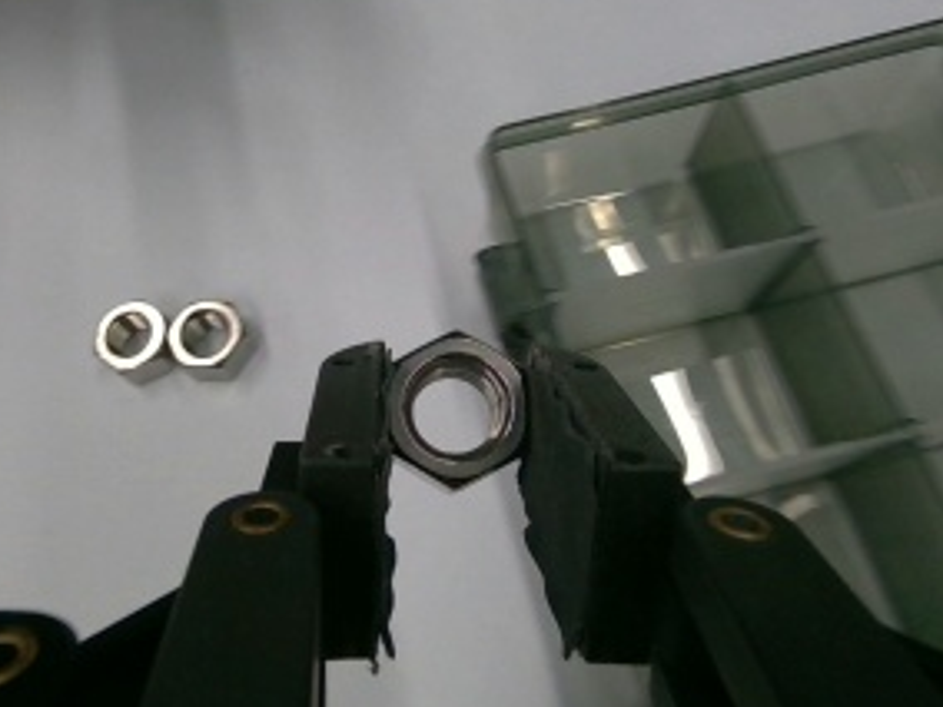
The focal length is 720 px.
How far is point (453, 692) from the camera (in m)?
0.176
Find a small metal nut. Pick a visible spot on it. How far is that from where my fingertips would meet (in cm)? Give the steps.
Where the fingertips would meet: pixel (441, 390), depth ≈ 11.2 cm
Small metal nut: pixel (134, 350), depth ≈ 21.8 cm
Ahead = object depth - fingertip depth = 21.8 - 11.2 = 10.6 cm
Right of the fingertips ≈ -8.4 cm
Down from the fingertips ≈ -0.6 cm
Distance = √(ahead² + right² + down²) = √(10.6² + (-8.4)² + (-0.6)²) = 13.5 cm
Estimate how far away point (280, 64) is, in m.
0.257
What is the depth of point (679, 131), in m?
0.198
